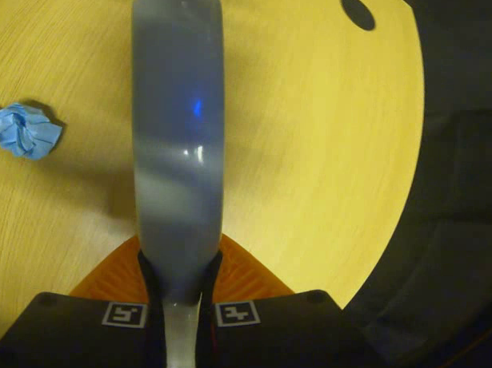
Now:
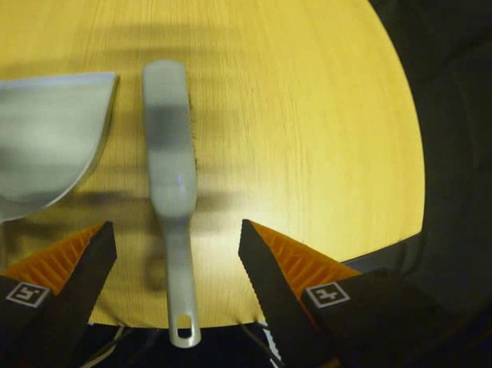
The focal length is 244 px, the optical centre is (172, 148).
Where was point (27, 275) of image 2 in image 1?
on the gripper
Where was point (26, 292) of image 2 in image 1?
on the gripper
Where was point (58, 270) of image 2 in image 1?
on the gripper
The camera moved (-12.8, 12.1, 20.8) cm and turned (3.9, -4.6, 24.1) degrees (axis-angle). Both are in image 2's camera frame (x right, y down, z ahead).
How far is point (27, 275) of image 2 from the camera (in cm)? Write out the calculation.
Same point in image 1: it moves with the camera, so can't triangulate
Depth by eye ≈ 7.8 cm
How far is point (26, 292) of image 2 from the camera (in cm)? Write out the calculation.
Same point in image 1: it moves with the camera, so can't triangulate
Depth by eye ≈ 6.1 cm
